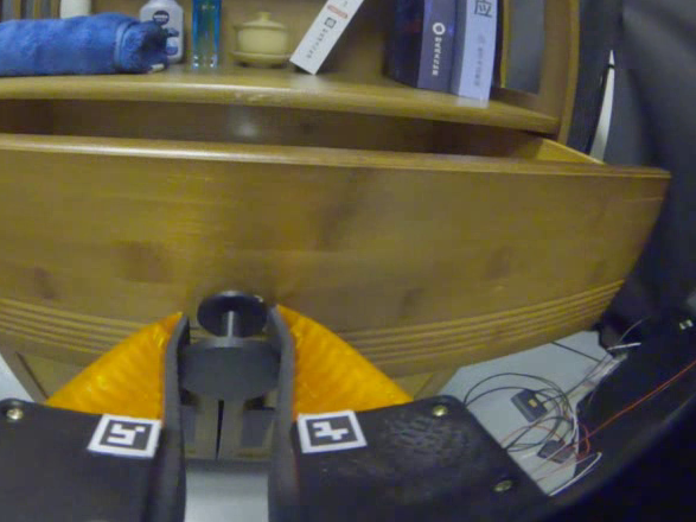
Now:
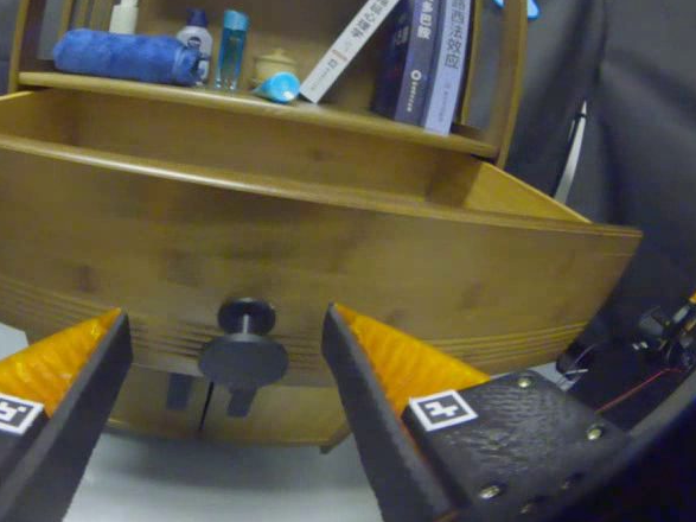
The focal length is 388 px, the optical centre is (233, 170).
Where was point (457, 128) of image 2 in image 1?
[497, 93]
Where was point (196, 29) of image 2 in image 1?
[162, 1]
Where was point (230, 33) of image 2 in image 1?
[202, 1]
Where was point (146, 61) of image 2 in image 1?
[79, 48]
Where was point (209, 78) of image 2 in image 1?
[184, 57]
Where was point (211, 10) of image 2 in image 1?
out of view
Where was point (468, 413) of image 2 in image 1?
on the gripper
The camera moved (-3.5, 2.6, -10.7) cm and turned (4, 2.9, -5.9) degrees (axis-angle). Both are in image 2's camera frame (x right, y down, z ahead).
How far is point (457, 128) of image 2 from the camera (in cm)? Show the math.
Match in image 1: (497, 93)
Lens distortion: too large to triangulate
Depth by eye ≈ 44.6 cm
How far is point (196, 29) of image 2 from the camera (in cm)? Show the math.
Match in image 1: (162, 1)
Lens distortion: too large to triangulate
Depth by eye ≈ 59.1 cm
